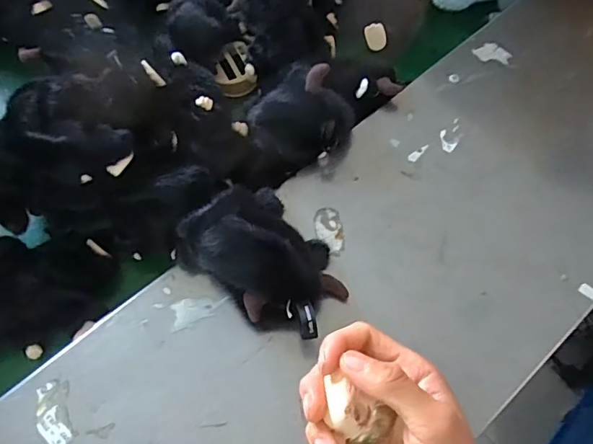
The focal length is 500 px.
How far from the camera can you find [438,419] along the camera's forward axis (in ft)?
0.865

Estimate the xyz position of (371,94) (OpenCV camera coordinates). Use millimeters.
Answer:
(69, -117, 463)

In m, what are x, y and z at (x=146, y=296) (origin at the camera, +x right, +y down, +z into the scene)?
(-0.116, 0.058, 0.390)

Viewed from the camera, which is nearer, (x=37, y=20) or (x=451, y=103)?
(x=451, y=103)

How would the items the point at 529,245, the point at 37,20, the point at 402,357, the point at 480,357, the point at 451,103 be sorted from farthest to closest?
the point at 37,20 → the point at 451,103 → the point at 529,245 → the point at 480,357 → the point at 402,357

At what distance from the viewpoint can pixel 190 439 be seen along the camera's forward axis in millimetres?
343

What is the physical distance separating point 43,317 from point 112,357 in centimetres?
6.6

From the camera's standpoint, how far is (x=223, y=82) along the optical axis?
0.488 meters

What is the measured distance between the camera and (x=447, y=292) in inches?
15.06

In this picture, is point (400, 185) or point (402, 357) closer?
point (402, 357)

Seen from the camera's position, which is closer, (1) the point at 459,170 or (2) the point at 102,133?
(2) the point at 102,133

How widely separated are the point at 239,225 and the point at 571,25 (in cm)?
40.5

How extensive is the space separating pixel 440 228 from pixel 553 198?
110 mm

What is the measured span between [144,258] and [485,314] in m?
0.276

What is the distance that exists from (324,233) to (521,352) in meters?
0.169

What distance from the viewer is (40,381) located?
0.361m

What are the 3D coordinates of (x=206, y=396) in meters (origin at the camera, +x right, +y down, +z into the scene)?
(-0.063, 0.122, 0.352)

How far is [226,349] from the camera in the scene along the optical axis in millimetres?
367

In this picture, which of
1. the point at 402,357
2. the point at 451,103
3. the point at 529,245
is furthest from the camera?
the point at 451,103

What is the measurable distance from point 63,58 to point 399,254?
0.350 m

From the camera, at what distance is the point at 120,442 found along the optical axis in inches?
13.51

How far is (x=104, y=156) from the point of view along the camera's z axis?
1.244 feet

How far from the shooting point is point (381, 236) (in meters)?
0.407
